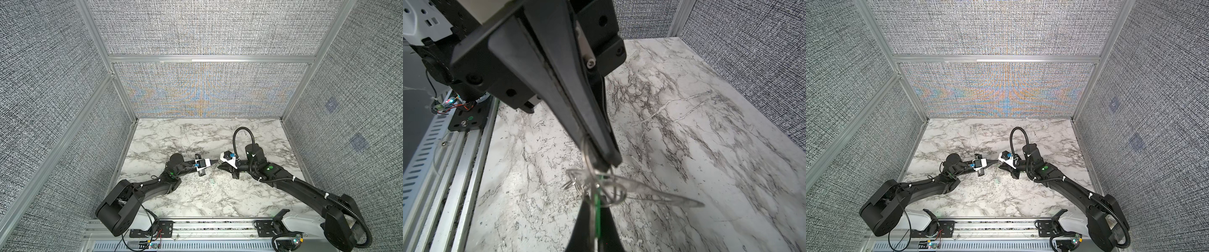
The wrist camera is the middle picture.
Is the spot at pixel (587, 216) out past 0.031 m from the camera? True or false?
Answer: true
I need to know: is the spot at pixel (751, 88) nearer the camera than the green tag at (597, 212) is? True or false?
Answer: false
Report the depth value at the spot at pixel (662, 108). In m, please. Answer in a sentence.
Answer: It's roughly 0.407 m from the lens.
How far apart are the spot at pixel (587, 216) and the green tag at (597, 212) in real space, point to point? In m, please. Answer in a sentence.
Answer: They're about 0.006 m apart.
How far into the scene is the spot at pixel (617, 226), counting from the camera? In m, please. Answer in a sentence.
Answer: It's about 0.246 m away.
Estimate the camera's range to the spot at pixel (584, 31). In m, please. Tell me briefly.
Answer: Around 0.097 m.
Quick one: depth of the spot at pixel (654, 184)? In m, please. Tell me briefly.
Answer: About 0.291 m from the camera.
